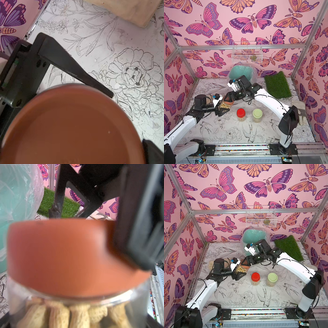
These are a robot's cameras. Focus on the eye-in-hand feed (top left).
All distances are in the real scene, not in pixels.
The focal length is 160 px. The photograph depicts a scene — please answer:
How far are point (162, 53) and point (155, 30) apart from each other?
47mm

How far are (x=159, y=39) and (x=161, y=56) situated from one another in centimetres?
3.2

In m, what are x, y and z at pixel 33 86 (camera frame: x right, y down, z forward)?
(-0.050, 0.004, 0.162)

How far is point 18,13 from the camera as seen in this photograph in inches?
21.87

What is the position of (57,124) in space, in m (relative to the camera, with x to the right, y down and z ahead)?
(-0.014, 0.021, 0.090)

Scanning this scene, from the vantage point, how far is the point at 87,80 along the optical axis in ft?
0.483

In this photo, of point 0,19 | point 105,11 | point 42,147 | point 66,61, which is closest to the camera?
point 42,147

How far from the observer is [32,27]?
22.34 inches

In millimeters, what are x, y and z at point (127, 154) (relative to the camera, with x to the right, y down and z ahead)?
(23, 34, 90)

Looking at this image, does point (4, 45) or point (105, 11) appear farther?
point (4, 45)

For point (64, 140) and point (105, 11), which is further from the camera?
point (105, 11)

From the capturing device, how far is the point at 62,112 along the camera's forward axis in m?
0.089

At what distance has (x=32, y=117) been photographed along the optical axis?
0.089 meters

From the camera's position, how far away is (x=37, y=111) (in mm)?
89

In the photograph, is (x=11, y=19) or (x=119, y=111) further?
(x=11, y=19)

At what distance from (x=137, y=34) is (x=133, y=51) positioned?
34mm

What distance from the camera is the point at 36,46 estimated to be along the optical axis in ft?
0.463

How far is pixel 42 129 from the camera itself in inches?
3.53

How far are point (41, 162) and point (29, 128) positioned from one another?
0.058 ft

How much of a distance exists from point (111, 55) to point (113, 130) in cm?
29.8

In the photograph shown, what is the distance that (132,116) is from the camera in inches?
13.32

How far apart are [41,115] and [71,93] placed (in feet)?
0.066

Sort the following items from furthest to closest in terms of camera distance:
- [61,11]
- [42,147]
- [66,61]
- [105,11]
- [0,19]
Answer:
1. [0,19]
2. [61,11]
3. [105,11]
4. [66,61]
5. [42,147]
